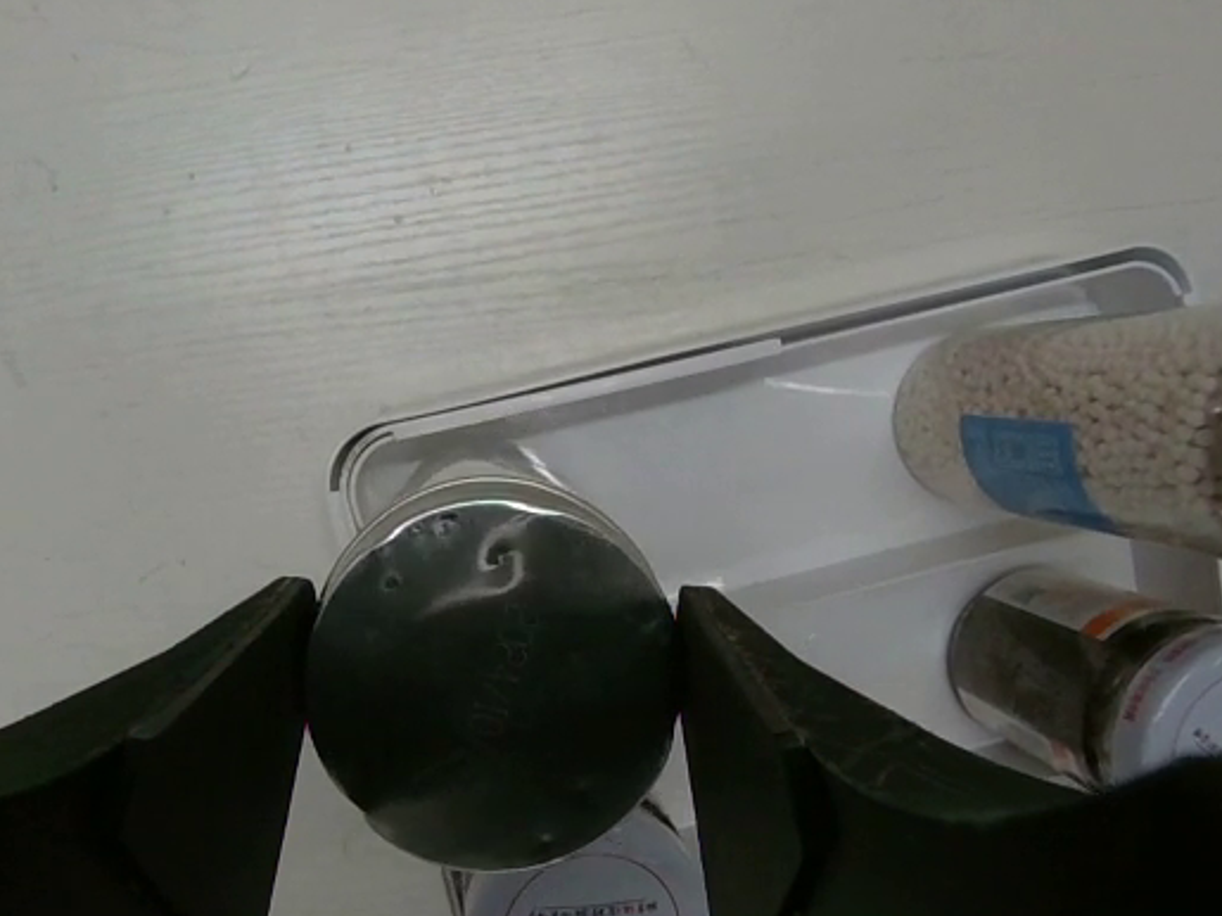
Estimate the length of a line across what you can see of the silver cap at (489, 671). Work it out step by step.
Actual size ≈ 5.6 cm
Edges: (478, 481), (501, 867)
Size in pixels = √((501 - 478)² + (867 - 481)²) = 387 px
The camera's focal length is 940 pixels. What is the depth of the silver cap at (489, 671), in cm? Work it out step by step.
Distance from the camera = focal length · actual size / size in pixels = 940 · 5.6 / 387 = 13.6 cm
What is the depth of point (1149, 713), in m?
0.24
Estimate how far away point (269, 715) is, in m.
0.10
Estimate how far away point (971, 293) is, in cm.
31.4
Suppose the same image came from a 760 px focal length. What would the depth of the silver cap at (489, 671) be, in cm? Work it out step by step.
Distance from the camera = focal length · actual size / size in pixels = 760 · 5.6 / 387 = 11.0 cm
